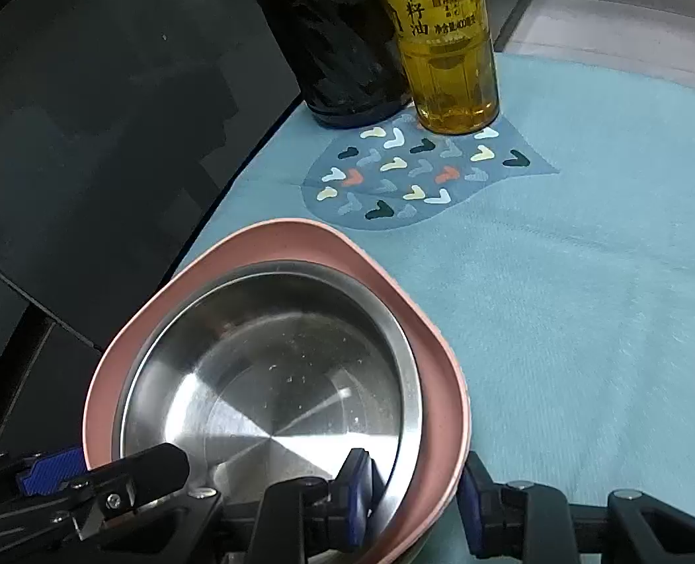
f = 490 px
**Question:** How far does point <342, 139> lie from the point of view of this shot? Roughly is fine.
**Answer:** 34 centimeters or so.

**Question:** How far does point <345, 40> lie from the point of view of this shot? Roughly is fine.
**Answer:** 28 centimeters or so.

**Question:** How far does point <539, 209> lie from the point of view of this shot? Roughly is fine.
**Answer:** 25 centimeters or so.

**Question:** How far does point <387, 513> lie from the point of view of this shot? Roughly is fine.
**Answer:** 11 centimeters or so.

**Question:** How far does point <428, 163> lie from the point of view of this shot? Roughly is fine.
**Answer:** 30 centimeters or so.

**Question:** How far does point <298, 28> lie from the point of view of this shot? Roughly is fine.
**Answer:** 28 centimeters or so.

